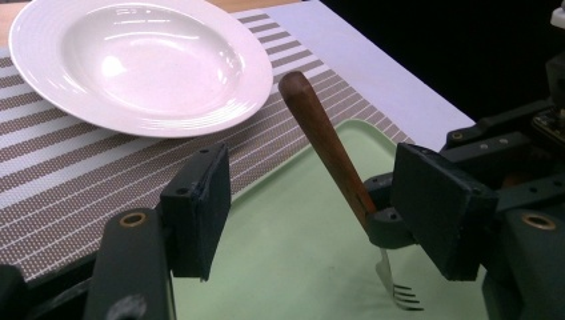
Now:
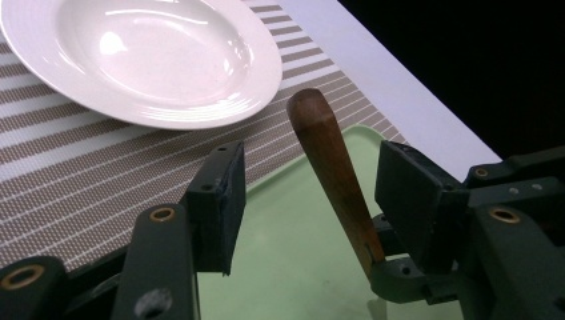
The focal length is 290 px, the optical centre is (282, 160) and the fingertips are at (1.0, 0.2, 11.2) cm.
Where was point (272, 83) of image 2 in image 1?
[264, 86]
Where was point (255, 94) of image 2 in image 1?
[248, 98]
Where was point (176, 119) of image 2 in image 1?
[177, 128]
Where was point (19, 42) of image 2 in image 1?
[31, 71]
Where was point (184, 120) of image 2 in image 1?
[185, 128]
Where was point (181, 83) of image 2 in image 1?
[179, 95]
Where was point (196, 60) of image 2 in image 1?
[191, 73]
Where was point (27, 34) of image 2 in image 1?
[37, 64]
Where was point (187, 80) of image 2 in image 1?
[184, 92]
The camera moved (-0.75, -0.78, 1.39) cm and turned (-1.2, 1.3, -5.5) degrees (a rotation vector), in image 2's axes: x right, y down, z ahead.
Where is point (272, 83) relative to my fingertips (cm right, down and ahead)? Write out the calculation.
Same point in image 1: (264, 86)
Lens distortion: small
With the camera's turn undone = (264, 86) rotated by (1.2, -1.3, 5.5) degrees = (265, 78)
Disparity in x = 265 − 272 = -7 px, too small to triangulate
Depth ≈ 26.3 cm
Right of the camera = (x − centre x) × depth ÷ focal length = (272 − 282) × 26.3 ÷ 290 = -0.9 cm
Down from the camera = (y − centre y) × depth ÷ focal length = (83 − 160) × 26.3 ÷ 290 = -7.0 cm
From the fingertips = (right, down, depth) − fingertips = (-0.9, -7.0, 26.3) − (1.0, 0.2, 11.2) = (-1.9, -7.2, 15.1) cm
If I closed now, would that point be between the fingertips? no
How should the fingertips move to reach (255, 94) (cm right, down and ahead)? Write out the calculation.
Same point in image 1: (248, 98)
Lens distortion: small
With the camera's turn undone = (248, 98) rotated by (1.2, -1.3, 5.5) degrees = (248, 88)
Disparity in x = 248 − 255 = -7 px, too small to triangulate
Depth ≈ 25.1 cm
Right of the camera = (x − centre x) × depth ÷ focal length = (255 − 282) × 25.1 ÷ 290 = -2.3 cm
Down from the camera = (y − centre y) × depth ÷ focal length = (94 − 160) × 25.1 ÷ 290 = -5.7 cm
From the fingertips = (right, down, depth) − fingertips = (-2.3, -5.7, 25.1) − (1.0, 0.2, 11.2) = (-3.3, -5.9, 13.9) cm
If I closed now, would that point be between the fingertips? no
